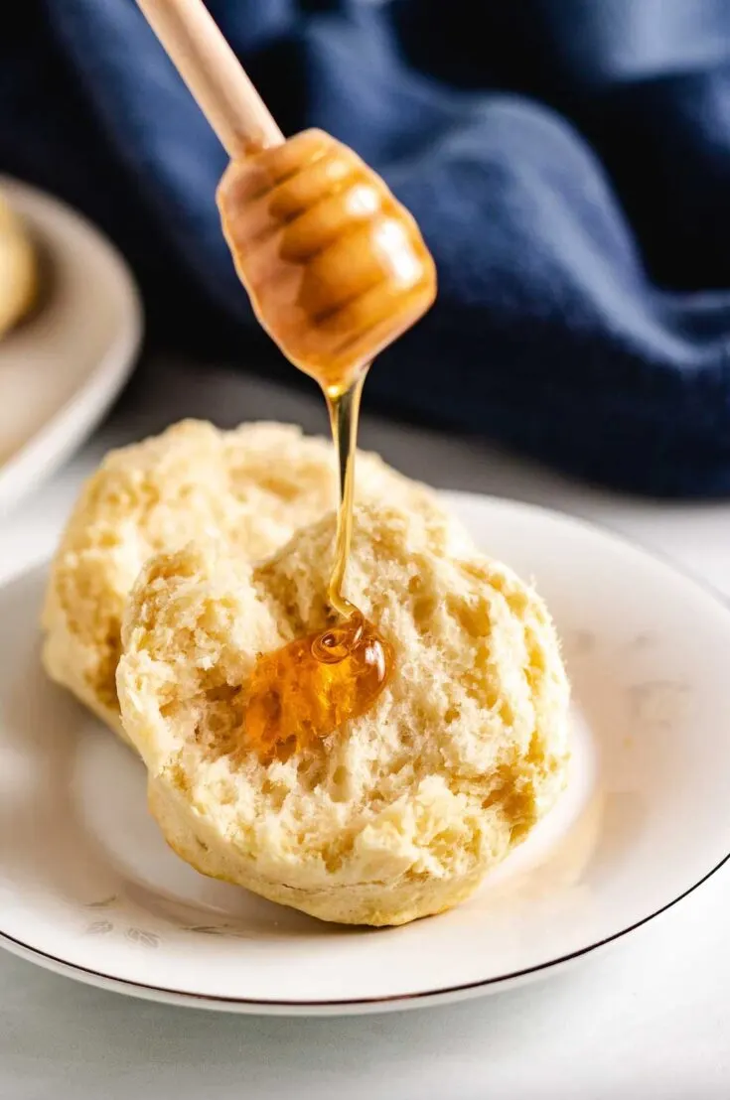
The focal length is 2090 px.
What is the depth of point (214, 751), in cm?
31.1
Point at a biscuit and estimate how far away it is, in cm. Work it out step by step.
Location: (381, 761)
Edges: (120, 689), (566, 748)
Size in pixels = √((566 − 120)² + (748 − 689)²) = 450 px
Real size ≈ 6.7 cm
Depth = focal length × real size / size in pixels = 2090 × 6.7 / 450 = 31.1 cm
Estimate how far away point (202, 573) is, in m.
0.320
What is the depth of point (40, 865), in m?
0.317
